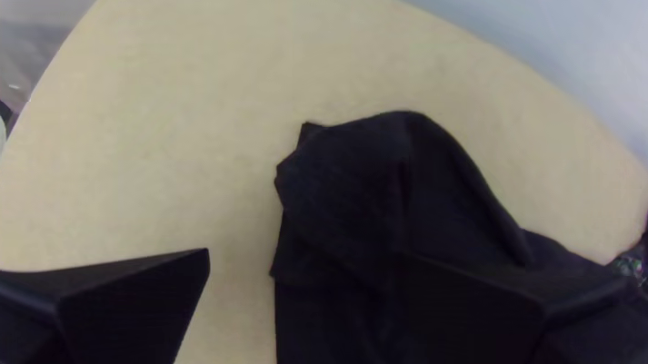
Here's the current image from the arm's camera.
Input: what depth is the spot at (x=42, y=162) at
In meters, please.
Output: 0.145 meters from the camera.
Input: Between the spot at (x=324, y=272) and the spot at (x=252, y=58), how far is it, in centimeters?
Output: Roughly 14.7 centimeters.
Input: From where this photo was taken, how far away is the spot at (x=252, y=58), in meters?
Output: The camera is 0.199 meters from the spot at (x=252, y=58).
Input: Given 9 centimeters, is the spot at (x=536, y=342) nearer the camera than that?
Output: Yes
